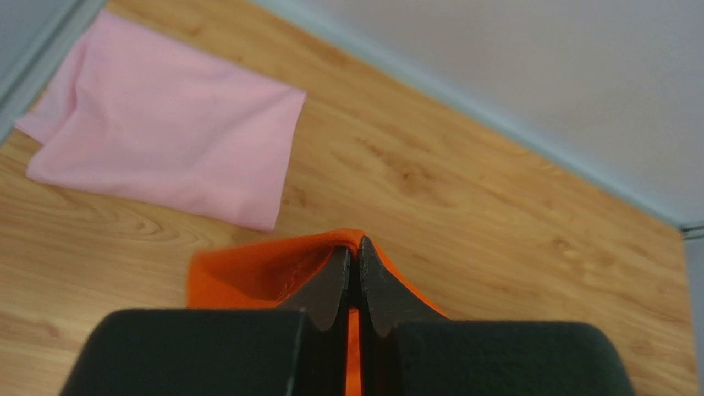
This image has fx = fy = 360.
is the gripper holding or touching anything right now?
yes, it's pinching a piece of bright orange fabric between its fingers.
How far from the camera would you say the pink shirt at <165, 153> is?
approx. 0.364 metres
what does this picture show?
a dark gripper has hold of some orange cloth above a wooden surface, with a folded pink cloth lying nearby.
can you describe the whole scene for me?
a black two-fingered gripper at the bottom is gripping an orange piece of fabric over a light wood-grain surface. a pink cloth lies loosely folded at the upper left. plain greyish surfaces border the wood at the top corners and along the right.
